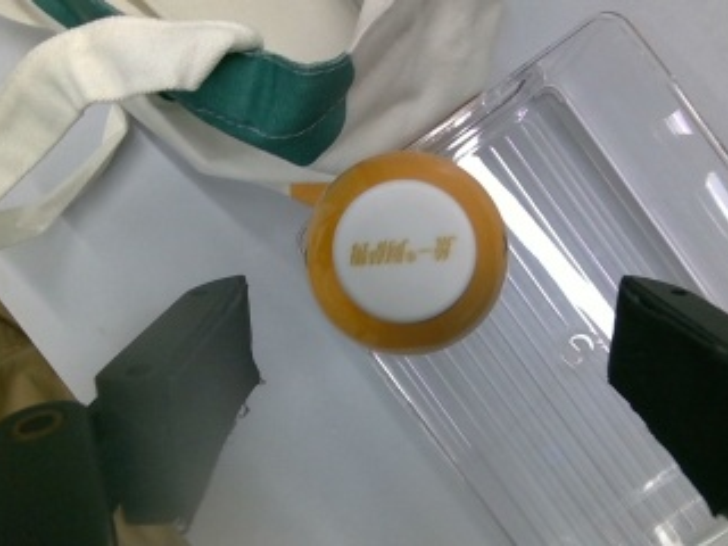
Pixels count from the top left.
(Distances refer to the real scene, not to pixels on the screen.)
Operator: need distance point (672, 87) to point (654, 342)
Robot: About 0.235 metres.
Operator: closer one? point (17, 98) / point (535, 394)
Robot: Point (17, 98).
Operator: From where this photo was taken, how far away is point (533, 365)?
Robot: About 0.266 metres.
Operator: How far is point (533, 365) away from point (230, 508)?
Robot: About 0.189 metres.
